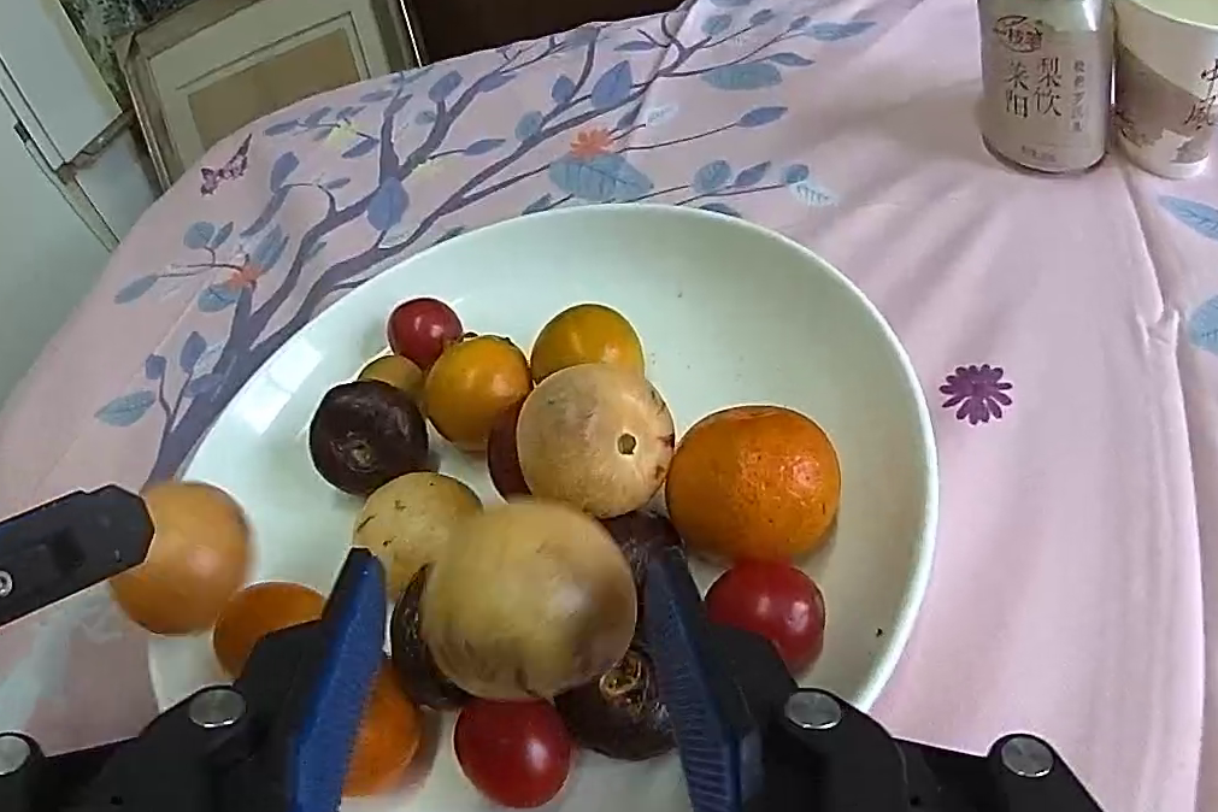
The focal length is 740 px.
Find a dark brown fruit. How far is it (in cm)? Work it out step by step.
Position in the image: (370, 433)
Endpoints: (312, 457), (420, 411)
Span in pixels = sqrt((420 - 312)**2 + (457 - 411)**2) = 117 px
Physical span ~ 4.2 cm
Depth = focal length * physical span / span in pixels = 740 * 4.2 / 117 = 26.6 cm
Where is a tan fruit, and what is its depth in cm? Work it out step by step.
Position in the image: (590, 433)
Endpoints: (520, 410), (669, 462)
Span in pixels = sqrt((669 - 520)**2 + (462 - 410)**2) = 158 px
Physical span ~ 4.0 cm
Depth = focal length * physical span / span in pixels = 740 * 4.0 / 158 = 18.7 cm
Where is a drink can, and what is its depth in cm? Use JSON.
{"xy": [1046, 13], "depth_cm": 21.4}
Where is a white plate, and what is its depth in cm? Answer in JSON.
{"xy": [739, 313], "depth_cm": 25.2}
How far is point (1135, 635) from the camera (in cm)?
14.0
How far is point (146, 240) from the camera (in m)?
0.54
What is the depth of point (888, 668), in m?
0.14
